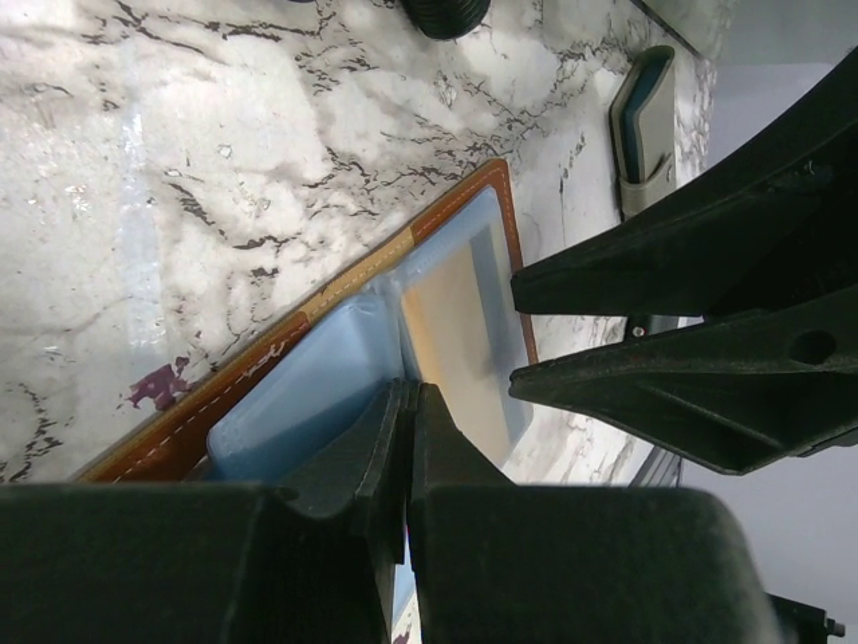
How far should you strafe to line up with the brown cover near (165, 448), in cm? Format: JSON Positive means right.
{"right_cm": -4.4}

